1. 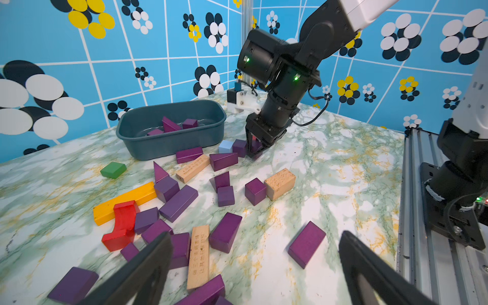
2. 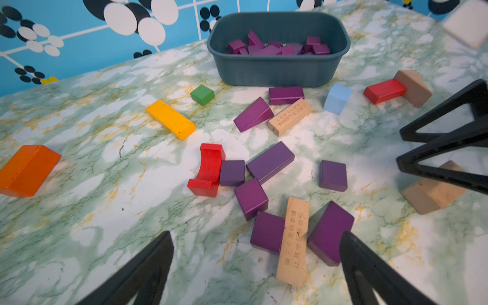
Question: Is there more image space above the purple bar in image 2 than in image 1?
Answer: no

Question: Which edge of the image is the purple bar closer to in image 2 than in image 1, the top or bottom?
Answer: top

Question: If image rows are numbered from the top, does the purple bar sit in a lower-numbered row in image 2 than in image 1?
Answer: yes

